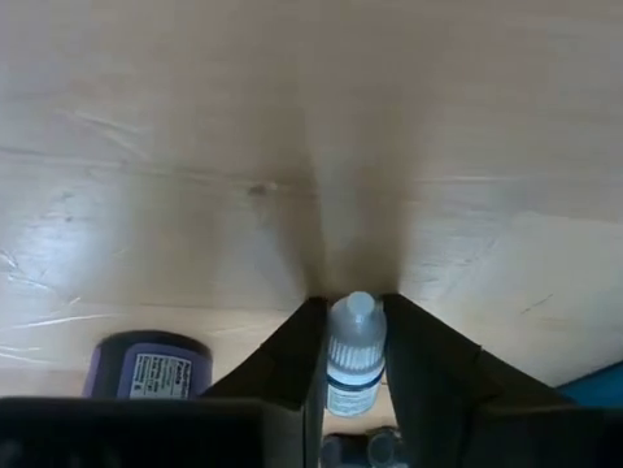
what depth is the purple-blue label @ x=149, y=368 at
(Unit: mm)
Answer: In this image, the depth of the purple-blue label @ x=149, y=368 is roughly 113 millimeters.
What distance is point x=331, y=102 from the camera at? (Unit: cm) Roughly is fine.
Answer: The camera is separated from point x=331, y=102 by 6 centimeters.
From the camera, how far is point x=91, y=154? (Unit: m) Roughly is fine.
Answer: From where the picture was taken, point x=91, y=154 is about 0.07 meters away.
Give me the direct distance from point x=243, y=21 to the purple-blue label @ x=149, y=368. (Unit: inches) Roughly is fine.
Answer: The 3D distance between point x=243, y=21 and the purple-blue label @ x=149, y=368 comes to 4 inches.
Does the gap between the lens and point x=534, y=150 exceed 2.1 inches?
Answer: yep
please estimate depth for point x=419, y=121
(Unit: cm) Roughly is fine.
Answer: The range from the camera to point x=419, y=121 is 6 centimeters.
